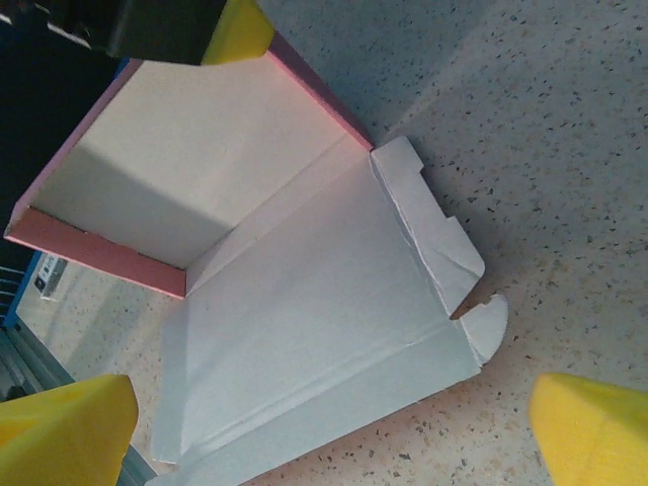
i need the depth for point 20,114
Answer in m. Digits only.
0.612
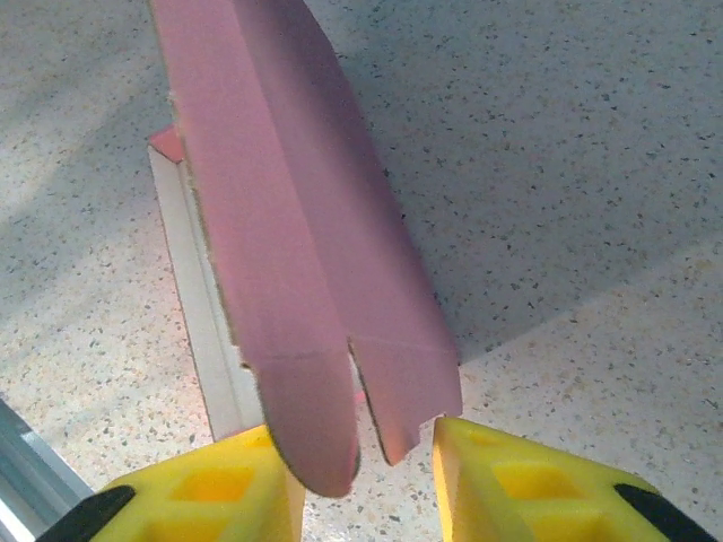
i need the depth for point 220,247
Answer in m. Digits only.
0.064
